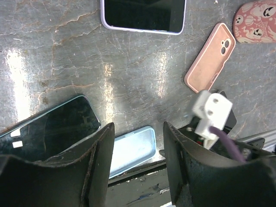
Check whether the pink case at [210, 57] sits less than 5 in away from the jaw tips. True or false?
false
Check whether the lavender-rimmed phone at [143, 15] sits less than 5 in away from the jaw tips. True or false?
false
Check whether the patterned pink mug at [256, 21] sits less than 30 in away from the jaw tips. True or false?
true
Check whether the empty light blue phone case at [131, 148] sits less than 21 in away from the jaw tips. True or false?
true
